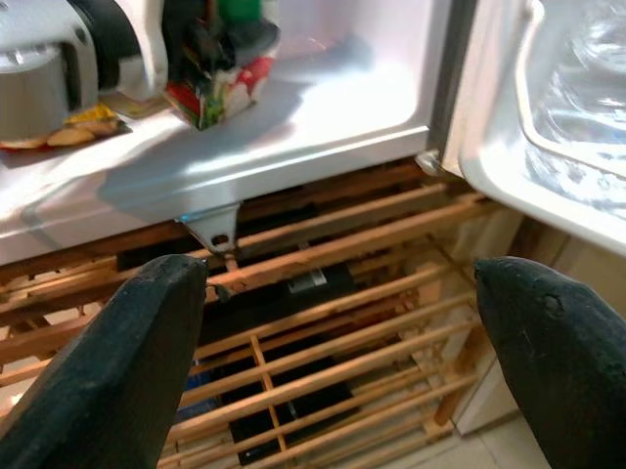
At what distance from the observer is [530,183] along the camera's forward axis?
0.667ft

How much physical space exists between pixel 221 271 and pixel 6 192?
6.17 inches

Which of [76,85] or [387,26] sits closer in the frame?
[76,85]

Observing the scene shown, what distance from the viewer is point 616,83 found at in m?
0.161

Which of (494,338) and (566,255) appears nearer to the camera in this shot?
(494,338)

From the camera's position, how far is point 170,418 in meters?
0.076

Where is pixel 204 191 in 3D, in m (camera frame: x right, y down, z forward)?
(-0.077, -0.027, 0.279)

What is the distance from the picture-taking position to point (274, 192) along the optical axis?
306 mm

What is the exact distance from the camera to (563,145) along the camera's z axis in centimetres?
18.4

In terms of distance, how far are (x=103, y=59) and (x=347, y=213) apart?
18.2 cm

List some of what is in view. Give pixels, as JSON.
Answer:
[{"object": "wooden rack", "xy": [323, 342]}]

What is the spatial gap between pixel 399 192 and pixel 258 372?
21.1 centimetres

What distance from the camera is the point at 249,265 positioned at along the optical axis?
11.04 inches

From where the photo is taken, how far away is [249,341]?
39.9 cm

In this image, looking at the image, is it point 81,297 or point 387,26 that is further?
point 387,26

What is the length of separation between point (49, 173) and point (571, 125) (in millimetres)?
324

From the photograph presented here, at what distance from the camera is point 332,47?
417mm

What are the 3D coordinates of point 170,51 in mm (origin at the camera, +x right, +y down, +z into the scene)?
(-84, -107, 233)
